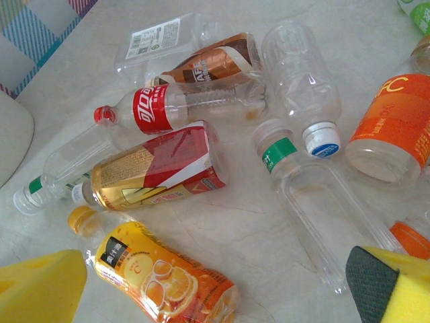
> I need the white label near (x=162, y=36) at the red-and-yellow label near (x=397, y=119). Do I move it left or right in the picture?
right
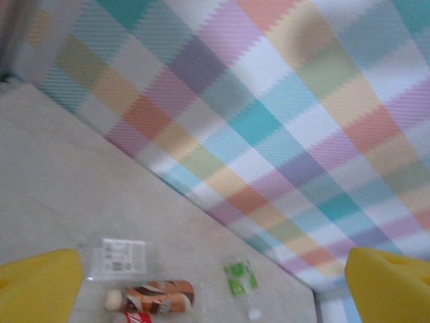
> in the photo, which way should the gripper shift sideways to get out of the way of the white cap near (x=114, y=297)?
right
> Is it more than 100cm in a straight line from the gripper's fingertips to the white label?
No.
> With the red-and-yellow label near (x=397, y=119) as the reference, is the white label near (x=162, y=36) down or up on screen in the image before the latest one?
up
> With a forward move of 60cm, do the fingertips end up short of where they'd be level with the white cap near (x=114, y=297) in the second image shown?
No.
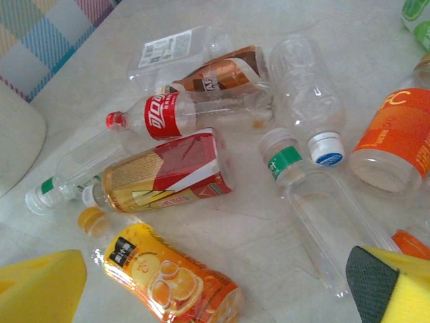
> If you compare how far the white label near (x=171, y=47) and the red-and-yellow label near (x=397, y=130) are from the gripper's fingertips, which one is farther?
white label
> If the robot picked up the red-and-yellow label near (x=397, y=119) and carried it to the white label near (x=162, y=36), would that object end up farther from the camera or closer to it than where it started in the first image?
farther
